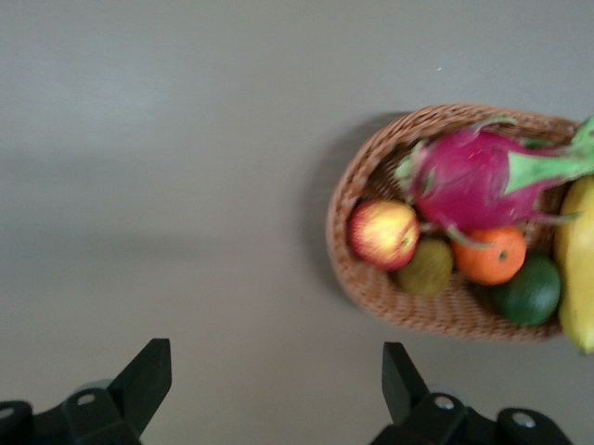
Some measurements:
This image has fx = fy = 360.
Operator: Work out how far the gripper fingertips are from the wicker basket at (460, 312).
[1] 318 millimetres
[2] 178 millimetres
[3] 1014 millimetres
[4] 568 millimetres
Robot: 1
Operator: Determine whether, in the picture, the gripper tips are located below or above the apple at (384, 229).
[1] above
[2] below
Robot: 2
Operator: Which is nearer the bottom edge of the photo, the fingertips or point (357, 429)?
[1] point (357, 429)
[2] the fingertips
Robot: 1
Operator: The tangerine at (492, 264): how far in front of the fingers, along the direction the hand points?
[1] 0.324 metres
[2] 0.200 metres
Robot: 2
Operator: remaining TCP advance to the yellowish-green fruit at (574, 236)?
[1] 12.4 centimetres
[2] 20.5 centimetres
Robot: 2
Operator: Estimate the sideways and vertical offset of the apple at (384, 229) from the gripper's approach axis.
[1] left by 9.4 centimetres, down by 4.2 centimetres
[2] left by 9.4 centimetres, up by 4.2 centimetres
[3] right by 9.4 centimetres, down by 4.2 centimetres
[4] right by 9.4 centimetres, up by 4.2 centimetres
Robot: 4
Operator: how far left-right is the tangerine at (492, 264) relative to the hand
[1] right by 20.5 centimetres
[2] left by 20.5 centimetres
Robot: 1
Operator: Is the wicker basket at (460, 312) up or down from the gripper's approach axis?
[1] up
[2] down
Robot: 2
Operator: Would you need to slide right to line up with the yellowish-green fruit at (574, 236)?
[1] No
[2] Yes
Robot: 2
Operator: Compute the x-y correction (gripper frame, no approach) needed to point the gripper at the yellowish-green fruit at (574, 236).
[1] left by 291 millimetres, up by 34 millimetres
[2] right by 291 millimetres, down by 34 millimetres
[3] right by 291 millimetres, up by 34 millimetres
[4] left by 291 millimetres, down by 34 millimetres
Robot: 3
